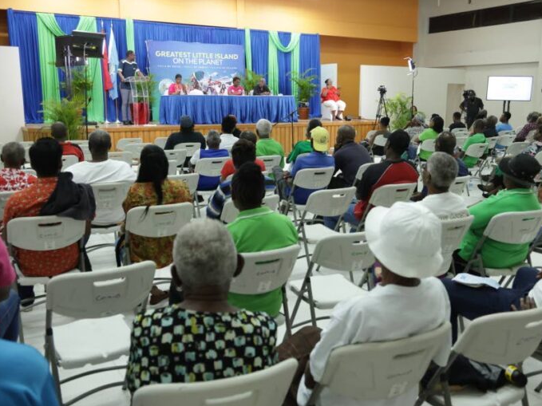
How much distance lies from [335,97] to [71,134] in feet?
26.3

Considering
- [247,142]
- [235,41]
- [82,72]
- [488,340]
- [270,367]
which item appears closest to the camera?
[270,367]

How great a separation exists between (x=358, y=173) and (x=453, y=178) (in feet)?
5.60

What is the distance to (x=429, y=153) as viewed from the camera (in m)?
7.80

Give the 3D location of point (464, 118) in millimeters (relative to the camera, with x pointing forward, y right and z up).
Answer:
(15644, 5881, 2577)

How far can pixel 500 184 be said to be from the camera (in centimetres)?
427

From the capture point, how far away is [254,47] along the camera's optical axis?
15268 mm

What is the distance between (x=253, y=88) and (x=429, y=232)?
42.6ft

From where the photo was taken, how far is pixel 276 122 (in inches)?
505

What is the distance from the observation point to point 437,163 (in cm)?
317

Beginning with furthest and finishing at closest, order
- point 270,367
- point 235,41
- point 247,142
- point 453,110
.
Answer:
1. point 453,110
2. point 235,41
3. point 247,142
4. point 270,367

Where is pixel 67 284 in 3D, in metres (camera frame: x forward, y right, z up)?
(2.12, -0.83, -0.33)

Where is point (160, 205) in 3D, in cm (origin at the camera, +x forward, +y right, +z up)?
(345, -74, -2)

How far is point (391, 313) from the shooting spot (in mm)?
1662

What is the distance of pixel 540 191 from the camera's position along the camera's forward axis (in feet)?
21.8

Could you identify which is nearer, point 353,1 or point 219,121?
point 219,121

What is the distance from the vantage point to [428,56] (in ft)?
60.8

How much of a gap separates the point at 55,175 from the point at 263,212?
1.49 metres

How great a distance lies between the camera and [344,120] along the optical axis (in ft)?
48.2

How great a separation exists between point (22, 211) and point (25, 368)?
2.26 m

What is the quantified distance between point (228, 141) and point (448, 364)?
5.17 meters

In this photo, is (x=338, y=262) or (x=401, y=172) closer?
(x=338, y=262)

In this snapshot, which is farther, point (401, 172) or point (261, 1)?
point (261, 1)
